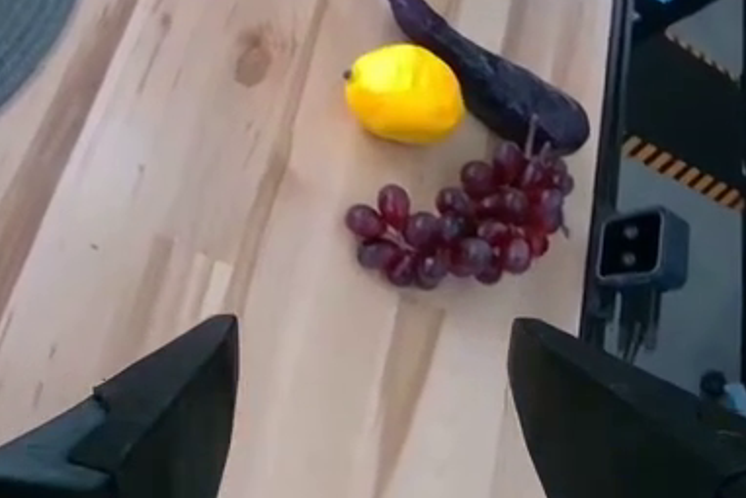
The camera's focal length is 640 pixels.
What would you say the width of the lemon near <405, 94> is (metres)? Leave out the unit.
0.06
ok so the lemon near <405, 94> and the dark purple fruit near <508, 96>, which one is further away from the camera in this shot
dark purple fruit
